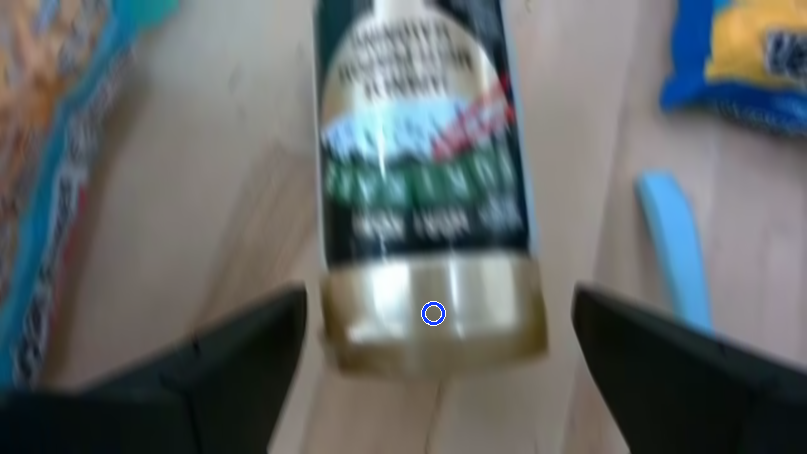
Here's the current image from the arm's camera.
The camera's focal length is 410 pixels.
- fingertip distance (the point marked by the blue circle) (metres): 0.028
